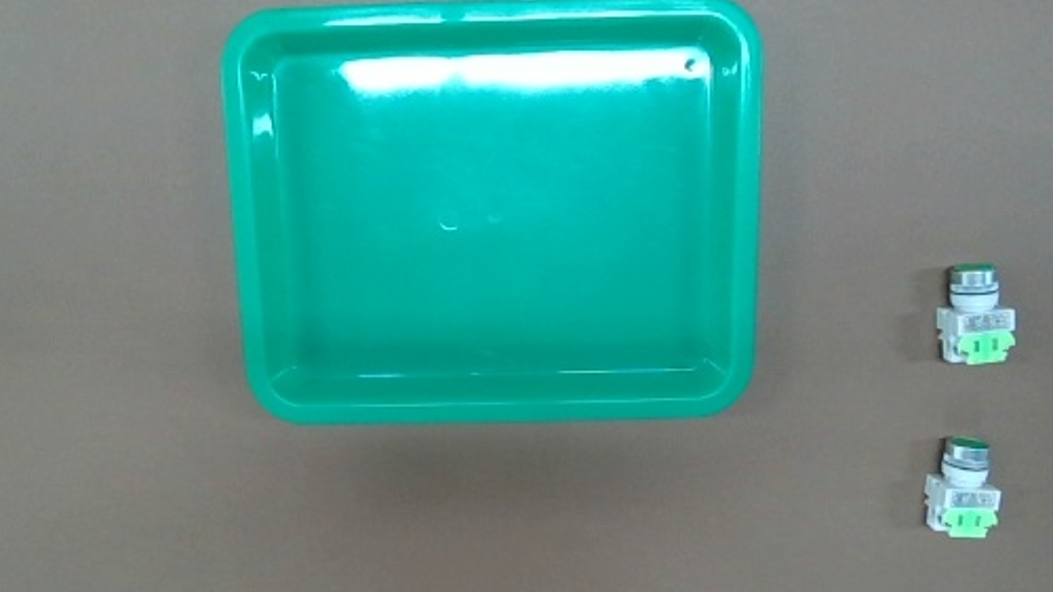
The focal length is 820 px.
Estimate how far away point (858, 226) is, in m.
0.536
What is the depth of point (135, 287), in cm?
55.9
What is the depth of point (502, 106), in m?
0.527
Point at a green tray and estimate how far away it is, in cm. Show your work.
Location: (498, 196)
Opposite edges: (235, 216), (757, 204)
Size in the image = √((757 - 235)² + (216 - 204)²) = 522 px
True size ≈ 32.8 cm
Depth = focal length × true size / size in the image = 820 × 32.8 / 522 = 51.5 cm
